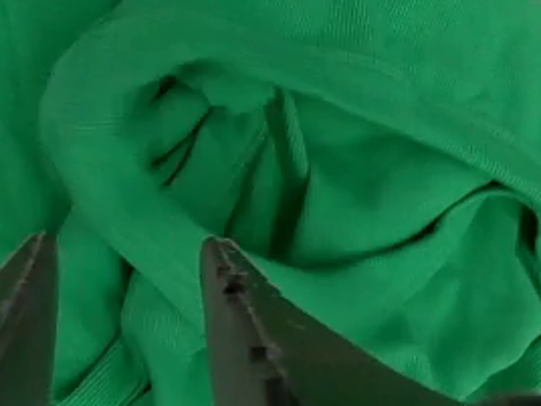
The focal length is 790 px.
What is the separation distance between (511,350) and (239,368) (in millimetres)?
240

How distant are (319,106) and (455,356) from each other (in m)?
0.108

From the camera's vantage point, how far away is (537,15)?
0.332 metres

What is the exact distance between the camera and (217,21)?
0.265 meters

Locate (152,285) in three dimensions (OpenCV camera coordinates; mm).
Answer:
(-40, 28, 266)

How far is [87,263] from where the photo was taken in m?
0.274

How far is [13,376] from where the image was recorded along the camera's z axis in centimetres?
9.4

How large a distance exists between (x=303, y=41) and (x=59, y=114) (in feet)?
0.292

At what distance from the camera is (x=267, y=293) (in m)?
0.117

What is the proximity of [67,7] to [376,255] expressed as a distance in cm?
14.7

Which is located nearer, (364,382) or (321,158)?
(364,382)

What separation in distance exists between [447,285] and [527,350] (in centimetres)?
5.0

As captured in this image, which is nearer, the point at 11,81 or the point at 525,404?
the point at 525,404

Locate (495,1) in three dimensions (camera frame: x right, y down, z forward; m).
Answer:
(0.086, -0.079, 0.317)

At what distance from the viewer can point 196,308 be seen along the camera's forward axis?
0.265 m

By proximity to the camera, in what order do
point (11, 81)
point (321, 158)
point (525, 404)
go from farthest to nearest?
point (321, 158), point (11, 81), point (525, 404)

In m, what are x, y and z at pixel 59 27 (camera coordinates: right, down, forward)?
(-0.078, -0.065, 0.281)

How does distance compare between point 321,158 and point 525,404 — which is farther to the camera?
point 321,158

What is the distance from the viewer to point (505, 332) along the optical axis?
0.325m

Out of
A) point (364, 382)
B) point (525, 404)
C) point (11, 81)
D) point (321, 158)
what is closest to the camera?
point (525, 404)

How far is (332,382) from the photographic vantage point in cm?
8.6

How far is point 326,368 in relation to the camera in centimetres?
9.0

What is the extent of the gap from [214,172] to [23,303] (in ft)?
0.626
